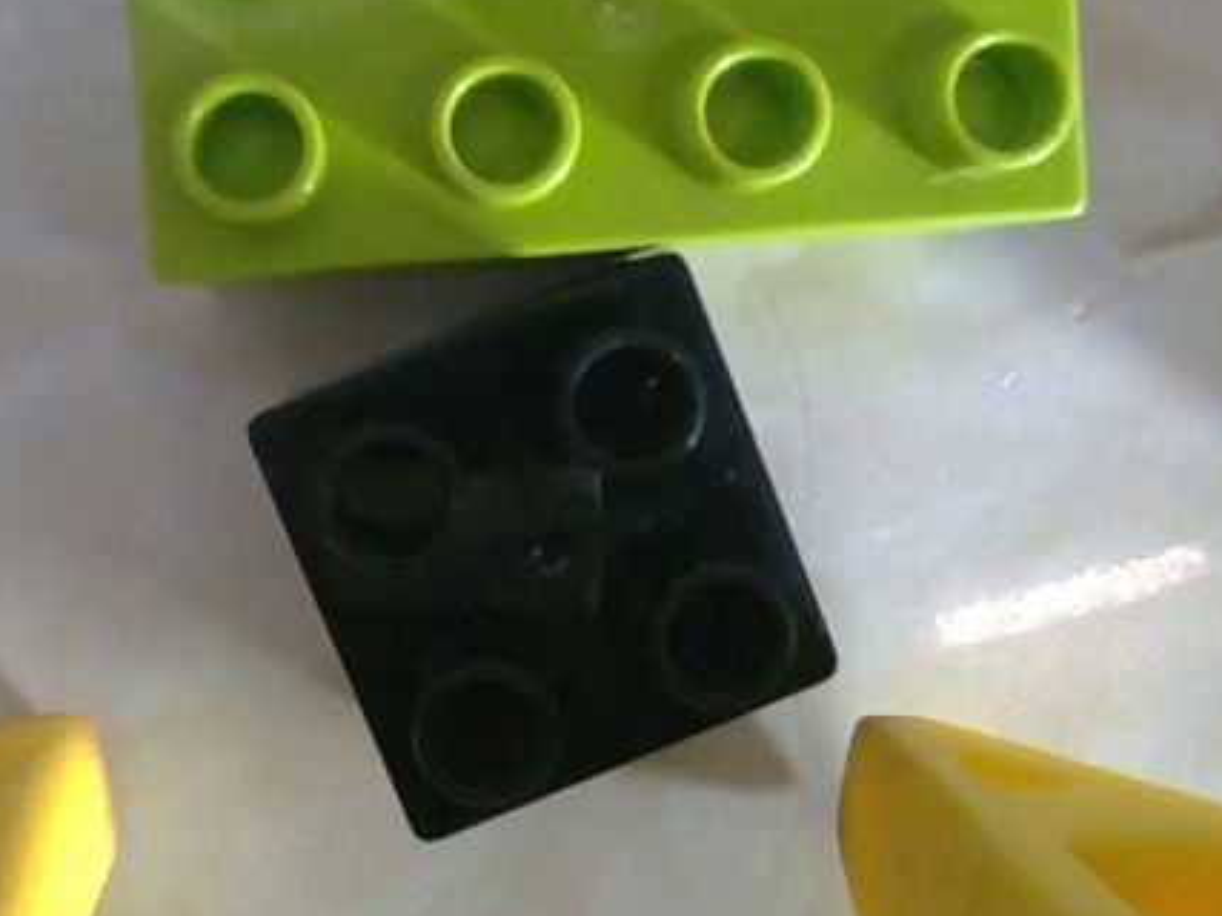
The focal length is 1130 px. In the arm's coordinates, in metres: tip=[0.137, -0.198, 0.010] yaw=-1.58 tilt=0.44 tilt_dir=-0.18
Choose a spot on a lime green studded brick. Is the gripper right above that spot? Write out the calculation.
Lime green studded brick: at (653, 7)
Spot straight below the gripper: (468, 769)
Gap right in the picture ≈ 0.009 m
Gap up in the picture ≈ 0.057 m
Picture right, in the arm's axes = (cos(yaw), sin(yaw)) = (cos(-1.58), sin(-1.58)) = (-0.009, -1.000)
Picture up, in the arm's axes = (-sin(yaw), cos(yaw)) = (1.000, -0.009)
Move = gap right × picture right + gap up × picture up = 0.009 × (-0.009, -1.000) + 0.057 × (1.000, -0.009) = (0.057, -0.010) m
Target = tip + move = (0.137, -0.198) + (0.057, -0.010) = (0.194, -0.208) m
Distance to move = √(0.057² + (-0.010)²) = 0.058 m
Lined up (within 0.02 m)? 0.058 ≥ 0.02, so no
